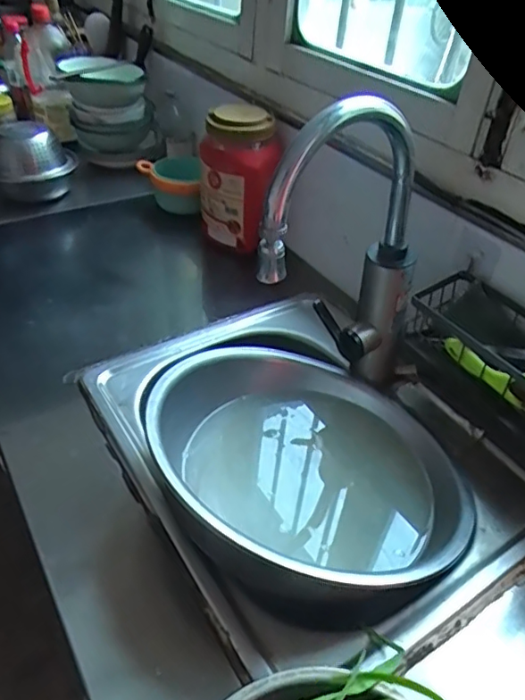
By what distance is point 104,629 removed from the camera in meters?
0.563

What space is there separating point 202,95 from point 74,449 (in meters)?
0.796

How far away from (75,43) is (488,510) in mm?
1354

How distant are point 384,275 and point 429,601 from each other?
34.0 centimetres

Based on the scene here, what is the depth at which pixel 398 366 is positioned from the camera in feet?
2.440

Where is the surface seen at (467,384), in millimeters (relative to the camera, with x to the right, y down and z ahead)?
(234, 39, 631)

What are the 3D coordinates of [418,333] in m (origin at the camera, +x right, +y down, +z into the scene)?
(0.192, -0.020, 0.681)

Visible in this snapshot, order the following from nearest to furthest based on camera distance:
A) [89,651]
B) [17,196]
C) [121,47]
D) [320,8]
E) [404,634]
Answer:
1. [404,634]
2. [89,651]
3. [320,8]
4. [17,196]
5. [121,47]

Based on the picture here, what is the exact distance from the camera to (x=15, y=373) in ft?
2.552

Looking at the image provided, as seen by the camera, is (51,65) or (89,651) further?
(51,65)

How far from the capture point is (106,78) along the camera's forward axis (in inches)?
42.97

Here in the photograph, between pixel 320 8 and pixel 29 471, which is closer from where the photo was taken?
pixel 29 471

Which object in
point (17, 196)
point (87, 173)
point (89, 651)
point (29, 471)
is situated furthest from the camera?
point (87, 173)

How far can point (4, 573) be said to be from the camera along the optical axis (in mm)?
1545

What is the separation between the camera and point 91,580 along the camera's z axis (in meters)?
0.565

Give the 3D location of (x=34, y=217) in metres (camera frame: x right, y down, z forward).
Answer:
(-0.432, -0.251, 1.047)

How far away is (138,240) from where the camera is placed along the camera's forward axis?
1.070m

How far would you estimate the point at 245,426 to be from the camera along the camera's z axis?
26.28 inches

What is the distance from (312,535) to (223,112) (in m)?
0.653

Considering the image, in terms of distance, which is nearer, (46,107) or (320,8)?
(320,8)

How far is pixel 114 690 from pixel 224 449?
0.862 feet

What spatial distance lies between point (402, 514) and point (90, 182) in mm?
903

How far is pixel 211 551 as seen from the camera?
52.8cm
